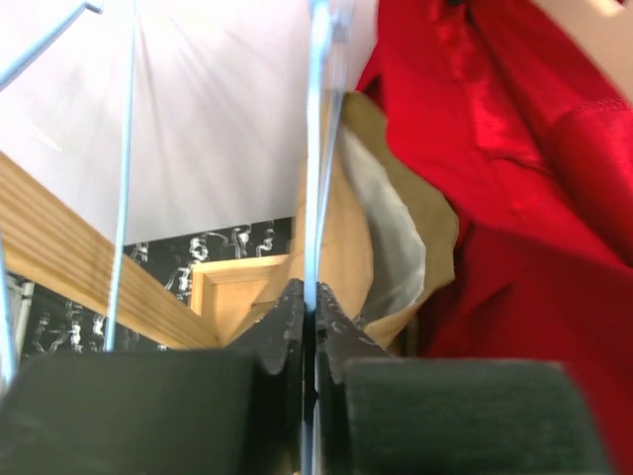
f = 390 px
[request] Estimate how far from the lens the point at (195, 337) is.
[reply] 45.2 cm.
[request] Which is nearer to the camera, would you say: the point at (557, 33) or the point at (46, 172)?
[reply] The point at (557, 33).
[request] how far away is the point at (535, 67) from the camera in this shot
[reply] 18.5 cm.
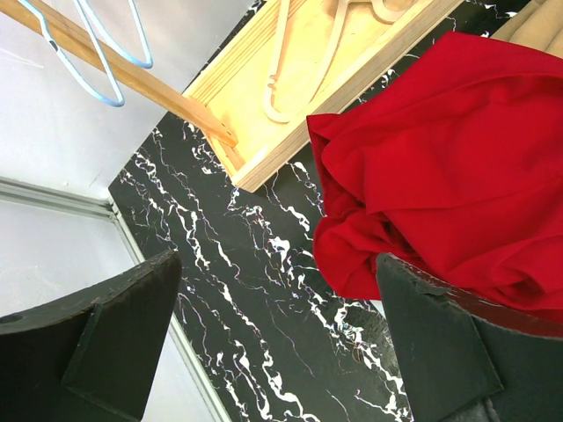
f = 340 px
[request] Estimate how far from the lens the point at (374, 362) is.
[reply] 44.2 cm.
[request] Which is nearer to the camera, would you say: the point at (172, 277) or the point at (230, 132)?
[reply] The point at (172, 277).
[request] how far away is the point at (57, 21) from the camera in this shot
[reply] 32.9 cm.
